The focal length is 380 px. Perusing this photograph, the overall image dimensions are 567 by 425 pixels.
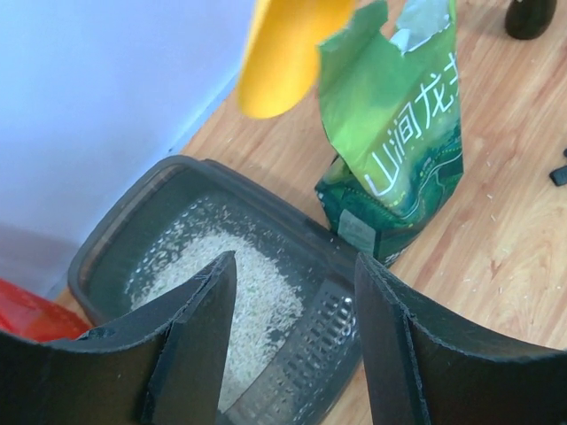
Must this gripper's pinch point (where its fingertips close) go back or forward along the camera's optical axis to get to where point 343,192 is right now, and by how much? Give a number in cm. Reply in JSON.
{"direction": "forward", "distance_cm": 25.2}

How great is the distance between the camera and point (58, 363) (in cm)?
4.3

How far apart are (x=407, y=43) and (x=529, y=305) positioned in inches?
12.30

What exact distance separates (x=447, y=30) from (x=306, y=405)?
1.241 feet

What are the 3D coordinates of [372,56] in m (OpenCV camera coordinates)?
(0.077, -0.134, 0.326)

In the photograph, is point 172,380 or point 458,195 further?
point 458,195

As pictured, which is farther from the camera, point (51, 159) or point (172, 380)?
point (51, 159)

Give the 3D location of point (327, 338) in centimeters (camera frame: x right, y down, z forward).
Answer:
(4.5, 12.9, 38.7)

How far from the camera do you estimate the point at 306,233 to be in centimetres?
43.0

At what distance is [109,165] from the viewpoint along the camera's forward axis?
0.61m

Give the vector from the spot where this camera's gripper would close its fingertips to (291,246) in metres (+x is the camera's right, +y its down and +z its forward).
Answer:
(0.006, 0.027, 0.369)

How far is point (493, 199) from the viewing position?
477mm

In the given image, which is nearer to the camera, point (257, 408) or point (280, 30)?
point (280, 30)

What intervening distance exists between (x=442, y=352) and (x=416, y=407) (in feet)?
0.06

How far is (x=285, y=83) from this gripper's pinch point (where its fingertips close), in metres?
0.17

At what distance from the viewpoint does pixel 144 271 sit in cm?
56.2

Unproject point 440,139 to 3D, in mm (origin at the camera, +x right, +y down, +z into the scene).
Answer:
(159, -74, 381)

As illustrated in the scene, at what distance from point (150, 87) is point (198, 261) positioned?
0.28 meters

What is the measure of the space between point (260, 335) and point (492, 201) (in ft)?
1.11

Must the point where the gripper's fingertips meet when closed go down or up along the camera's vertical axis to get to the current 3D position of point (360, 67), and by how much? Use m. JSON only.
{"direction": "up", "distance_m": 0.137}

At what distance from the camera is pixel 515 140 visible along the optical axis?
0.50 m

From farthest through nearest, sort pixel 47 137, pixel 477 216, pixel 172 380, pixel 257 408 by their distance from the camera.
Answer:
pixel 47 137 > pixel 477 216 > pixel 257 408 > pixel 172 380

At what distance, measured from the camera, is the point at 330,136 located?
0.944 ft

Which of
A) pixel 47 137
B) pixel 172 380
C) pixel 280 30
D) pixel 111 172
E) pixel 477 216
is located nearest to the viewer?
pixel 172 380

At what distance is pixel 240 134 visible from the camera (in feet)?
2.10

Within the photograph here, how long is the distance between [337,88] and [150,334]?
25.1cm

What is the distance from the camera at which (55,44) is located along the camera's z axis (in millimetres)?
473
